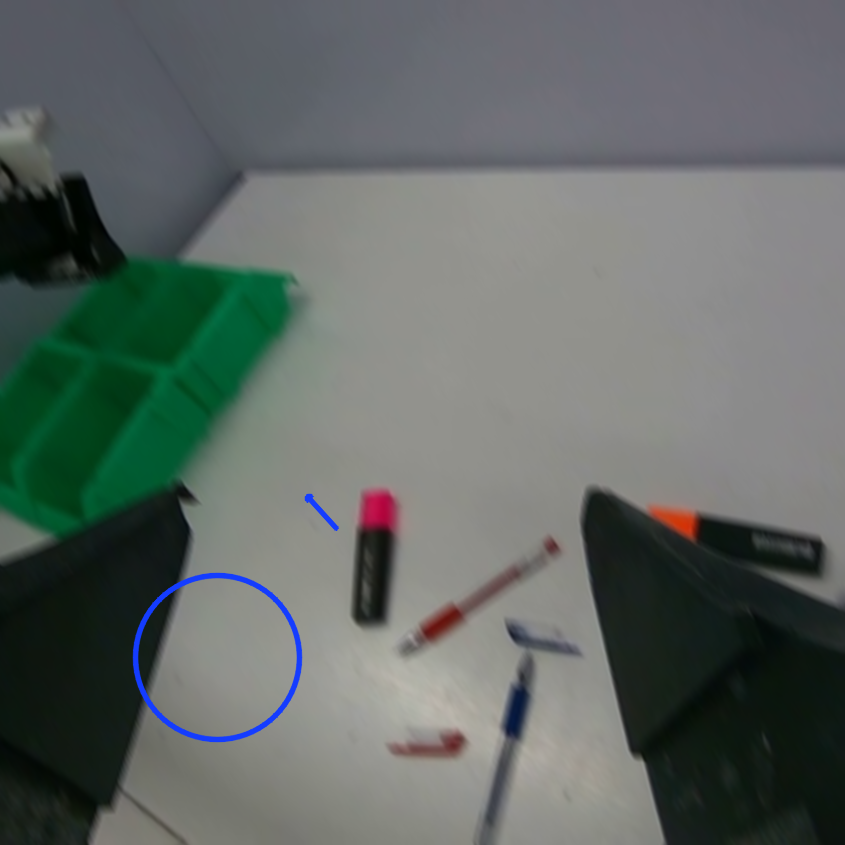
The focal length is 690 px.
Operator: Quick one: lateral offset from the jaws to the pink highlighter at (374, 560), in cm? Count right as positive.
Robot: -2.2
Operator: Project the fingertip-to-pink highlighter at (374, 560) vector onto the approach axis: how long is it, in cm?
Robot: 17.3
